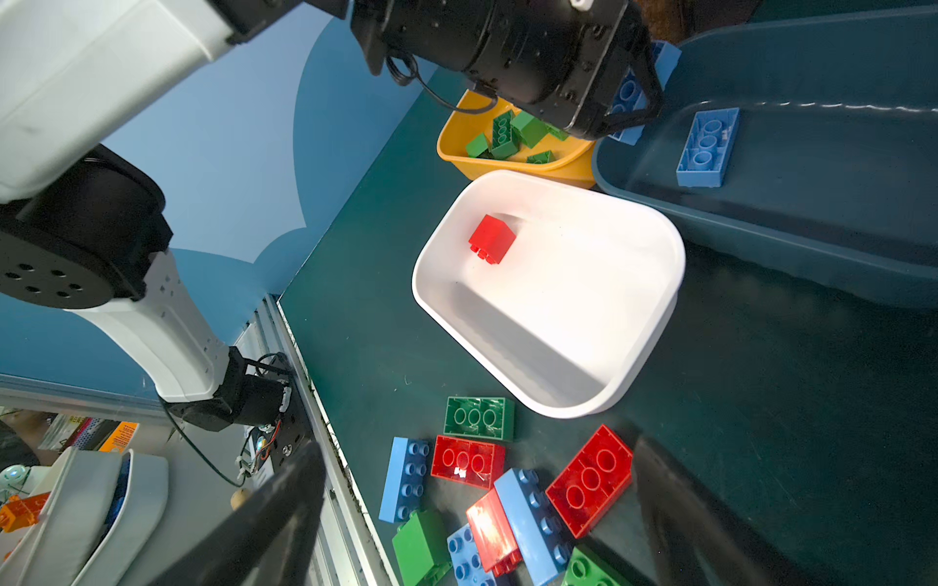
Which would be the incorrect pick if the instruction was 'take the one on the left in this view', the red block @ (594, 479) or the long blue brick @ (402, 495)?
The red block
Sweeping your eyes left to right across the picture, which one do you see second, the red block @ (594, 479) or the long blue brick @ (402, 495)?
The red block
